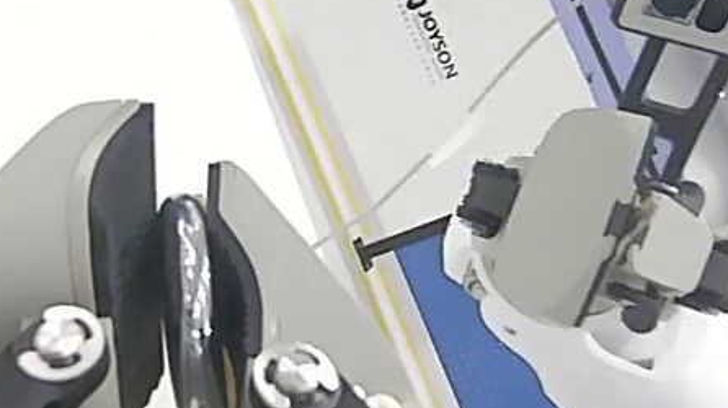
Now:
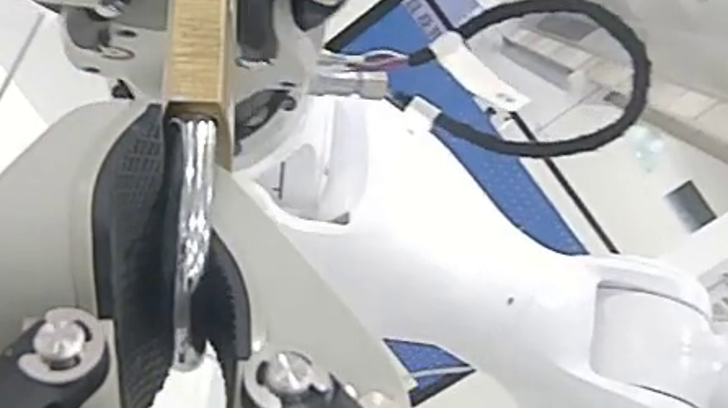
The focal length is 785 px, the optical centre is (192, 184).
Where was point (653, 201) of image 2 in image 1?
out of view
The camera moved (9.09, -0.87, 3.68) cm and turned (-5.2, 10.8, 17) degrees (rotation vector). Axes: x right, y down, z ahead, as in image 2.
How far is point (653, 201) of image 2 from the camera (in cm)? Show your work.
Same point in image 1: out of view, so can't triangulate
Estimated depth ≈ 624.5 cm
